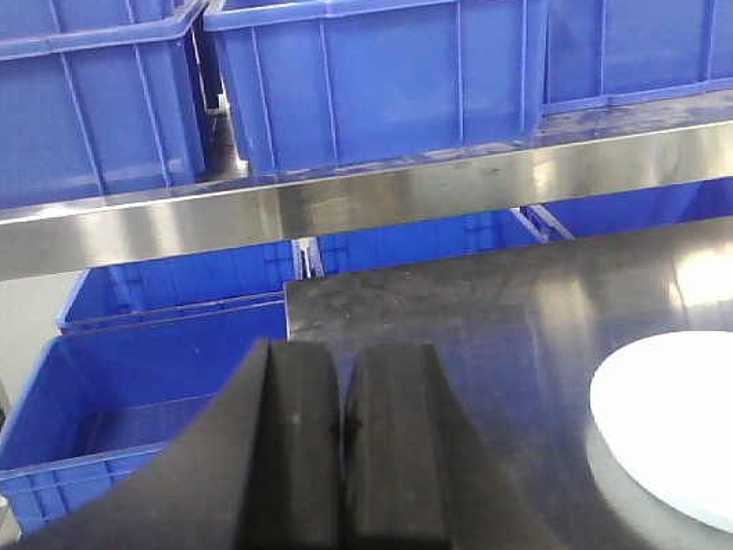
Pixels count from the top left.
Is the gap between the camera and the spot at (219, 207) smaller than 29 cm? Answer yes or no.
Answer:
No
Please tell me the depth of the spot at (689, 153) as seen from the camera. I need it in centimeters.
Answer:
Approximately 68.7 cm
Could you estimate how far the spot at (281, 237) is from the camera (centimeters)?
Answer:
Approximately 66.1 cm
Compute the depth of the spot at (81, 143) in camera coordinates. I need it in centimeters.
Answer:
Approximately 64.3 cm
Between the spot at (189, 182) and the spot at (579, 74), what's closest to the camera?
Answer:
The spot at (189, 182)
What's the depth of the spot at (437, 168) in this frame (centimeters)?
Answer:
Approximately 65.6 cm
